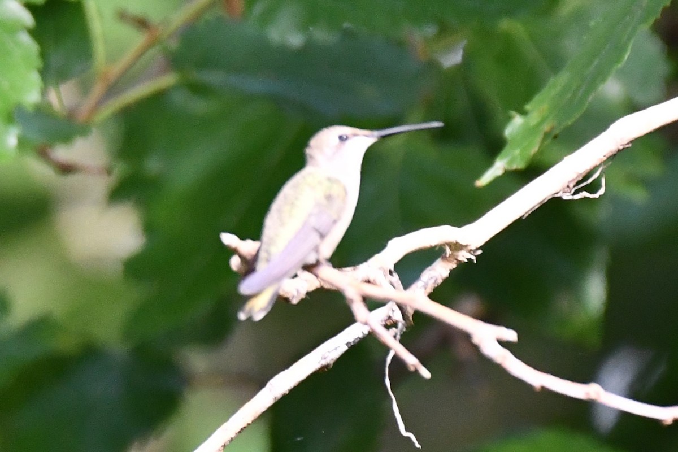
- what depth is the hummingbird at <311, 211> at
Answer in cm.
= 32.5
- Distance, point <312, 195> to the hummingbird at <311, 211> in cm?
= 0.7
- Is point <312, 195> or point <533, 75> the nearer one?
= point <312, 195>
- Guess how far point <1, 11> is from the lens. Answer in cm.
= 35.3
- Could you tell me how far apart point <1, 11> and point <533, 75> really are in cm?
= 21.5
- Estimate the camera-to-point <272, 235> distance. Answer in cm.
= 32.0
